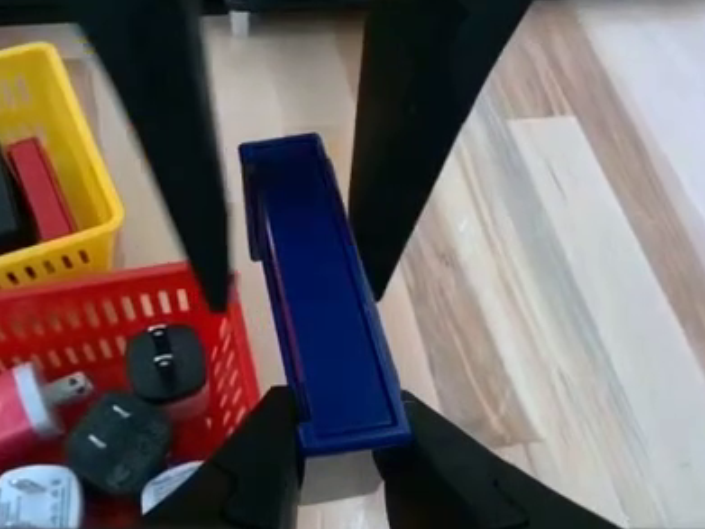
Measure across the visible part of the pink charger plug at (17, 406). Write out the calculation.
True size ≈ 2.9 cm
Opposite edges: (4, 373), (33, 445)
Apparent size = sqrt((33 - 4)^2 + (445 - 373)^2) = 78 px
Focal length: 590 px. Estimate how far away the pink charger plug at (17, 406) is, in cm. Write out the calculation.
Distance = focal length * true size / apparent size = 590 * 2.9 / 78 = 21.9 cm
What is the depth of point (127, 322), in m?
0.234
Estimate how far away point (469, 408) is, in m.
0.261
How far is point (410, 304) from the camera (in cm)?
28.3
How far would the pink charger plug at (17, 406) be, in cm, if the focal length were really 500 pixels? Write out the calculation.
Distance = focal length * true size / apparent size = 500 * 2.9 / 78 = 18.6 cm
